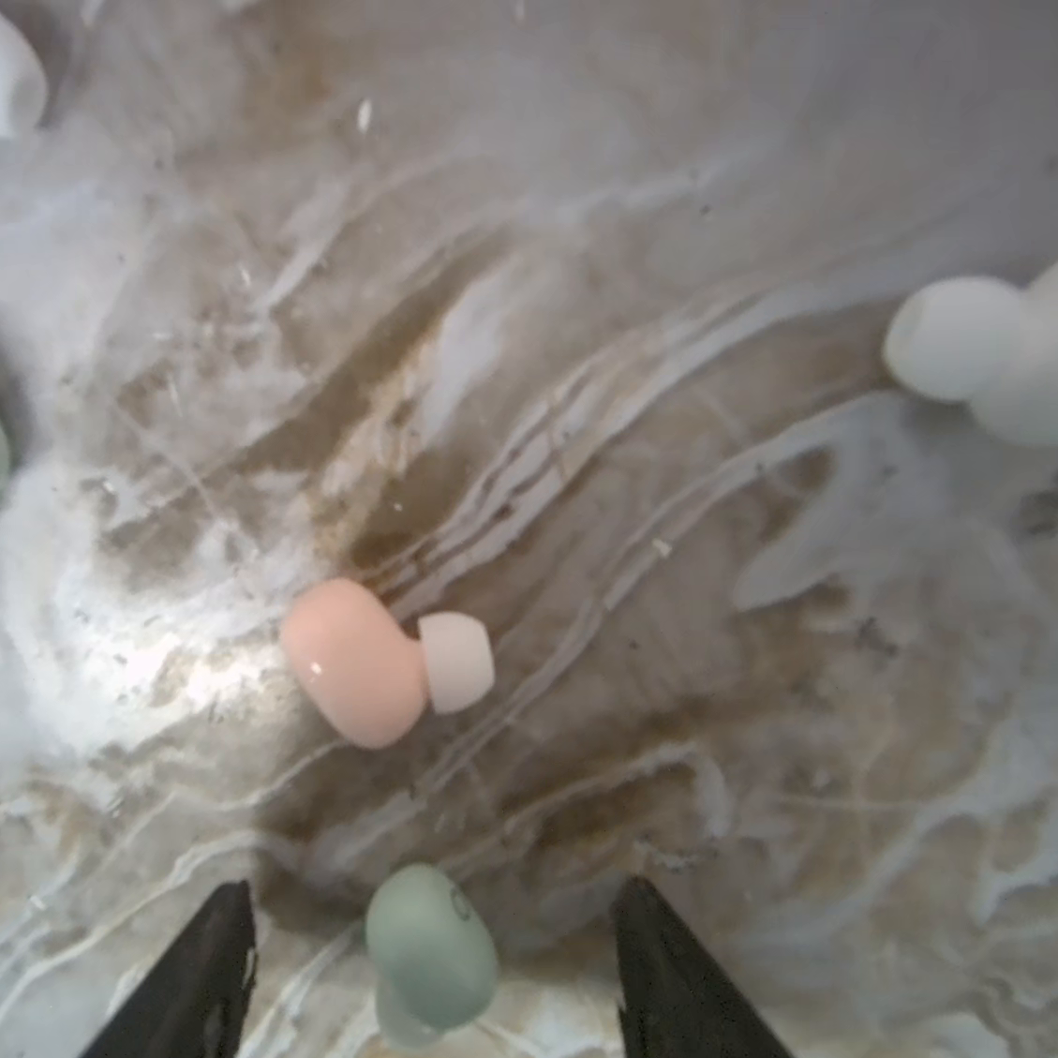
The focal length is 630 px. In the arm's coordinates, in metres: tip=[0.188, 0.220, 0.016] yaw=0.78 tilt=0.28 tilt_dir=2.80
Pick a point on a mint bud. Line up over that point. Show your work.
Mint bud: at (432, 959)
Where the gripper would land: (430, 913)
Offset right in the picture ≈ 0.001 m
Offset up in the picture ≈ -0.006 m
Picture right, in the arm's axes = (cos(yaw), sin(yaw)) = (cos(0.78), sin(0.78)) = (0.711, 0.703)
Picture up, in the arm's axes = (-sin(yaw), cos(yaw)) = (-0.703, 0.711)
Move = offset right × picture right + offset up × picture up = 0.001 × (0.711, 0.703) + (-0.006) × (-0.703, 0.711) = (0.005, -0.004) m
New position = tip + move = (0.188, 0.220) + (0.005, -0.004) = (0.193, 0.216) m
Distance to move = √(0.005² + (-0.004)²) = 0.006 m
Lined up to begin with (within 0.02 m)? 0.006 < 0.02, so yes
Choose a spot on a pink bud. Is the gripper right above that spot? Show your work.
Pink bud: at (378, 671)
Where the gripper would land: (430, 913)
Offset right in the picture ≈ -0.005 m
Offset up in the picture ≈ 0.040 m
Picture right, in the arm's axes = (cos(yaw), sin(yaw)) = (cos(0.78), sin(0.78)) = (0.711, 0.703)
Picture up, in the arm's axes = (-sin(yaw), cos(yaw)) = (-0.703, 0.711)
Move = offset right × picture right + offset up × picture up = -0.005 × (0.711, 0.703) + 0.040 × (-0.703, 0.711) = (-0.032, 0.025) m
New position = tip + move = (0.188, 0.220) + (-0.032, 0.025) = (0.156, 0.245) m
Distance to move = √((-0.032)² + 0.025²) = 0.041 m
Lined up (within 0.02 m)? 0.041 ≥ 0.02, so no
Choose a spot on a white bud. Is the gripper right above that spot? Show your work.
White bud: at (1050, 340)
Where the gripper would land: (430, 913)
Offset right in the picture ≈ 0.065 m
Offset up in the picture ≈ 0.076 m
Picture right, in the arm's axes = (cos(yaw), sin(yaw)) = (cos(0.78), sin(0.78)) = (0.711, 0.703)
Picture up, in the arm's axes = (-sin(yaw), cos(yaw)) = (-0.703, 0.711)
Move = offset right × picture right + offset up × picture up = 0.065 × (0.711, 0.703) + 0.076 × (-0.703, 0.711) = (-0.007, 0.100) m
New position = tip + move = (0.188, 0.220) + (-0.007, 0.100) = (0.181, 0.320) m
Distance to move = √((-0.007)² + 0.100²) = 0.100 m
Lined up (within 0.02 m)? 0.100 ≥ 0.02, so no
